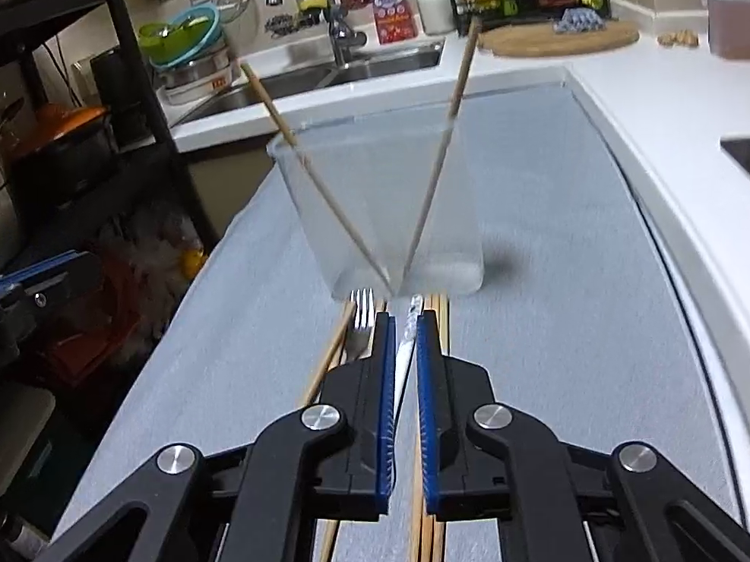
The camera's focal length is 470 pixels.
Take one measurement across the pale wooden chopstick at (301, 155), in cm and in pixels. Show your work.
True size ≈ 23.1 cm
Edge pixels: (241, 63), (389, 290)
Apparent size = √((389 − 241)² + (290 − 63)²) = 271 px
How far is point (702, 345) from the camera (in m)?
0.266
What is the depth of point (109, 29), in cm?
111.0
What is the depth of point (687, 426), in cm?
22.4
